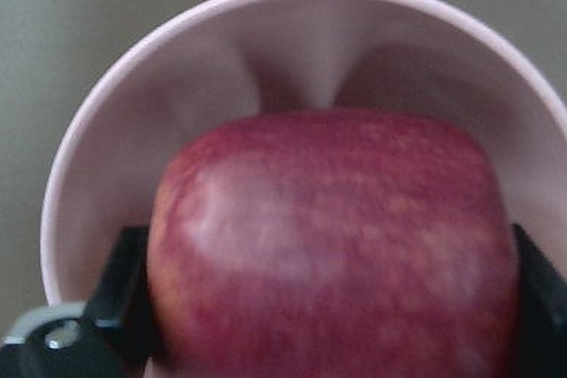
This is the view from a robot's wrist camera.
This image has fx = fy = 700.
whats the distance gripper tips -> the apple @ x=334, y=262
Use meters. 0.042
